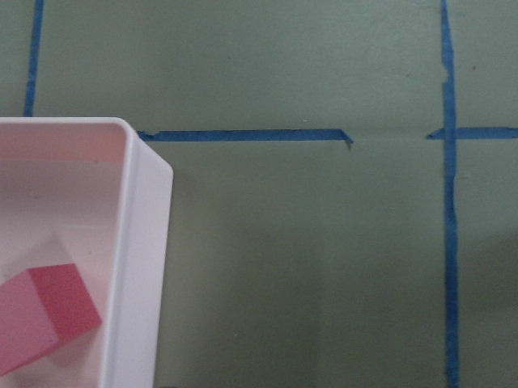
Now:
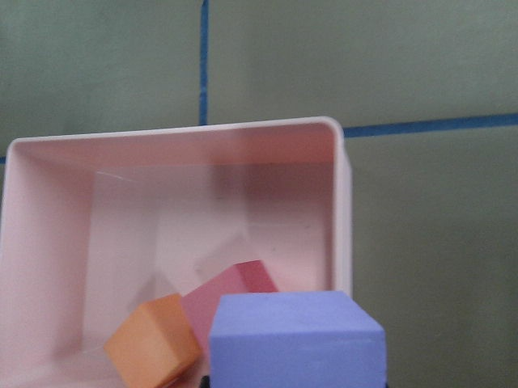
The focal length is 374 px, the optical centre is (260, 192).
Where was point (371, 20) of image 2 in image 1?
[204, 31]
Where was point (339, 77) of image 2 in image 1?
[169, 82]
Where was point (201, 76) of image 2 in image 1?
[30, 63]
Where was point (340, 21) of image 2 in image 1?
[175, 27]
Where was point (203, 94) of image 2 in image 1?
[31, 83]
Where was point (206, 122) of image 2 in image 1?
[31, 114]
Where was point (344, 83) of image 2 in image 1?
[173, 89]
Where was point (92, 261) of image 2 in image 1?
out of view
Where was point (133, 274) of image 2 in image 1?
out of view
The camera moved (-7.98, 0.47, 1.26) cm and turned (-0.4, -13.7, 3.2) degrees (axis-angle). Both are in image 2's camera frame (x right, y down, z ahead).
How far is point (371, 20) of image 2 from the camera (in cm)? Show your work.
In image 1: (204, 31)
Lens distortion: small
Corrected for the turn = (204, 31) rotated by (0.4, 13.7, -3.2) degrees = (285, 30)
Parallax in x = 285 − 371 = -86 px
Pixels from centre = 285 − 260 = 25 px
Depth = (focal length × move right − pixels from centre × move ahead) / parallax = (374 × (-7.98) − 25 × 1.26) / (-86) = (-2984.52 − 31.5) / (-86) = -3016.02 / (-86) = 35.1 cm
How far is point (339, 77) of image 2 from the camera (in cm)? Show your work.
In image 1: (169, 82)
Lens distortion: small
Corrected for the turn = (169, 82) rotated by (0.4, 13.7, -3.2) degrees = (254, 85)
Parallax in x = 254 − 339 = -85 px
Pixels from centre = 254 − 260 = -6 px
Depth = (focal length × move right − pixels from centre × move ahead) / parallax = (374 × (-7.98) − (-6) × 1.26) / (-85) = (-2984.52 − (-7.56)) / (-85) = -2976.96 / (-85) = 35.0 cm
